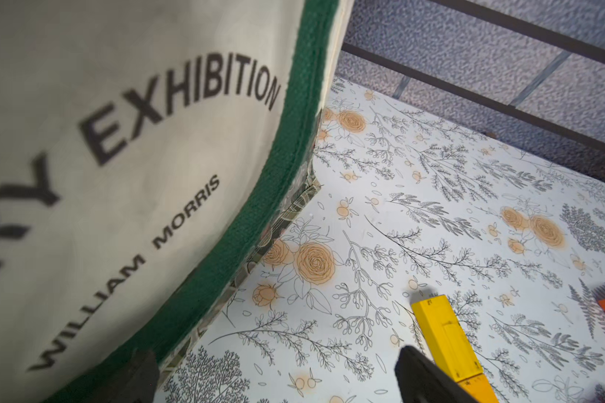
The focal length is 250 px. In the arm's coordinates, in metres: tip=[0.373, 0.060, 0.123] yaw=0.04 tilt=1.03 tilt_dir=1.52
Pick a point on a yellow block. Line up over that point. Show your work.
Yellow block: at (446, 334)
Where the gripper would land: (253, 369)
Error right in the image ≈ 0.159 m
Error up in the image ≈ 0.024 m
Image right, in the arm's axes = (cos(yaw), sin(yaw)) = (cos(0.04), sin(0.04)) = (0.999, 0.040)
Image up, in the arm's axes = (-sin(yaw), cos(yaw)) = (-0.040, 0.999)
Move = error right · image right + error up · image up = 0.159 · (0.999, 0.040) + 0.024 · (-0.040, 0.999) = (0.158, 0.030) m
Target = tip + move = (0.373, 0.060) + (0.158, 0.030) = (0.531, 0.090) m
Distance to move = √(0.158² + 0.030²) = 0.161 m
Lined up to begin with (within 0.02 m)? 0.161 ≥ 0.02, so no
